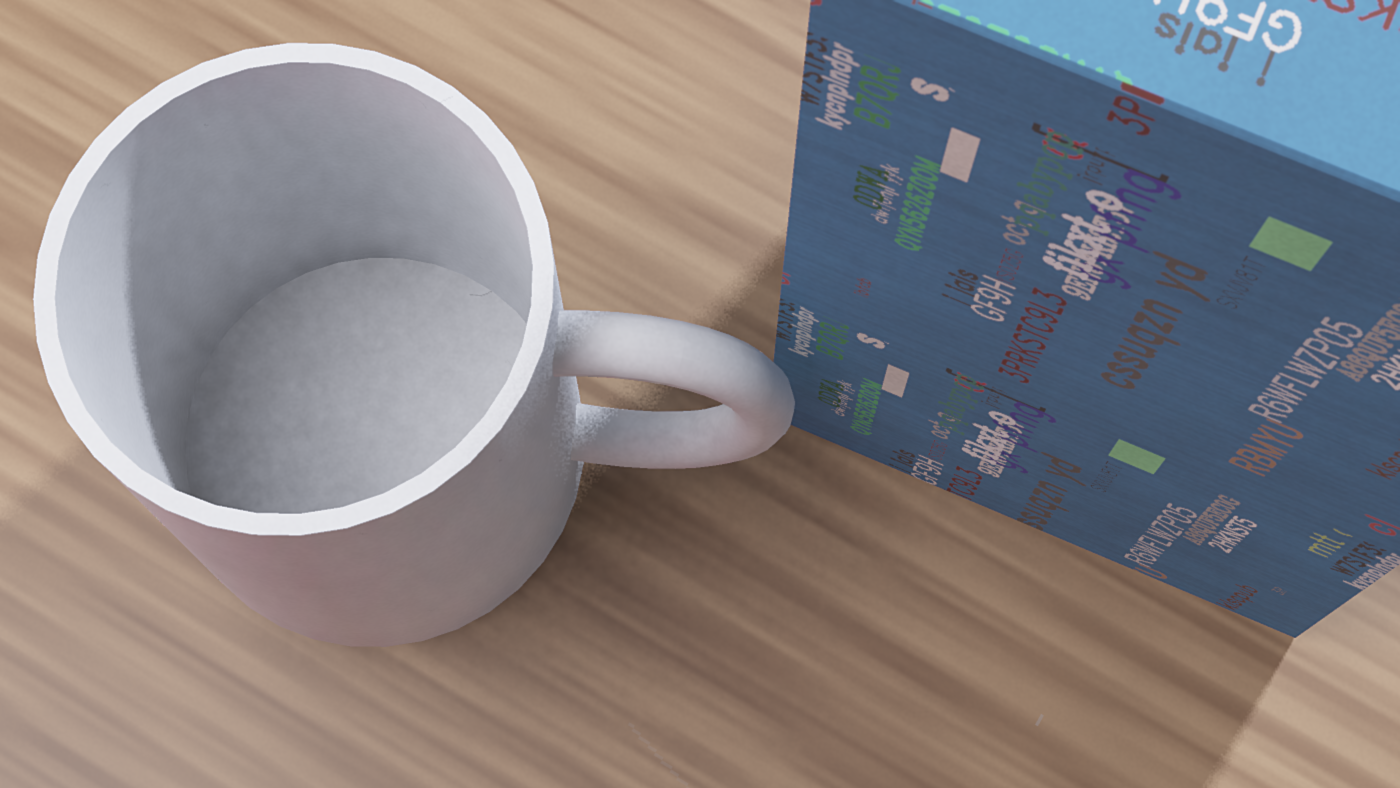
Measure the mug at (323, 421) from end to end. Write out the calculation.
True span ≈ 8.0 cm
Endpoints: (202, 562), (531, 180)
Span in the image = √((531 − 202)² + (562 − 180)²) = 504 px
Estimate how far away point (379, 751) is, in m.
0.41
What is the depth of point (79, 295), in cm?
34.6
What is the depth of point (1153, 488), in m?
0.37
